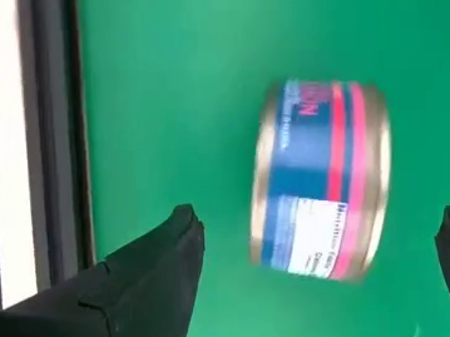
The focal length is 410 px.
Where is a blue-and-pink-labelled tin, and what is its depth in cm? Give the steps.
Pixel: (319, 178)
Edge pixels: (255, 172), (387, 185)
Size in pixels = sqrt((387 - 255)^2 + (185 - 172)^2) = 133 px
True size: about 4.6 cm
Depth = focal length * true size / size in pixels = 410 * 4.6 / 133 = 14.2 cm
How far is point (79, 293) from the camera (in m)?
0.061
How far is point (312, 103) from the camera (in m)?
0.147
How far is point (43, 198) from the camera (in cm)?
19.3
